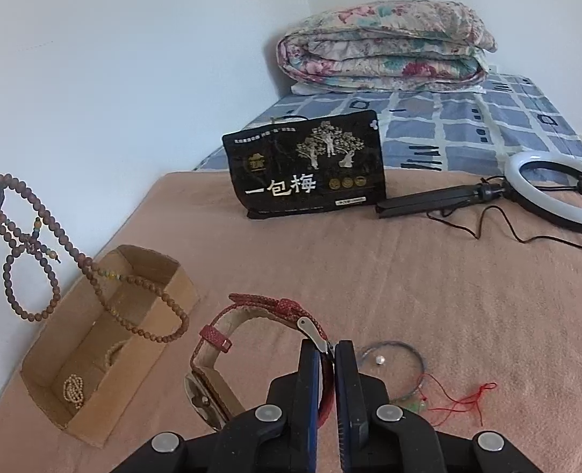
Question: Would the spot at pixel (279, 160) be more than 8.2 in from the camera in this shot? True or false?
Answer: true

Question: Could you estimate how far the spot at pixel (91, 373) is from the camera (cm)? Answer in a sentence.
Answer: The spot at pixel (91, 373) appears at a camera distance of 36.2 cm.

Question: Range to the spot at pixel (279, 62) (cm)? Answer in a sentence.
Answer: The distance between the lens and the spot at pixel (279, 62) is 107.0 cm.

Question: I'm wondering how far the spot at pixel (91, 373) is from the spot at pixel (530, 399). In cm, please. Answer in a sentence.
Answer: The straight-line distance between the spot at pixel (530, 399) and the spot at pixel (91, 373) is 51.9 cm.

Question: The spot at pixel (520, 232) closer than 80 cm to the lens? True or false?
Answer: true

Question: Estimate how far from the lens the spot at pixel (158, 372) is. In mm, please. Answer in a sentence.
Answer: Seen from the camera, the spot at pixel (158, 372) lies at a depth of 353 mm.

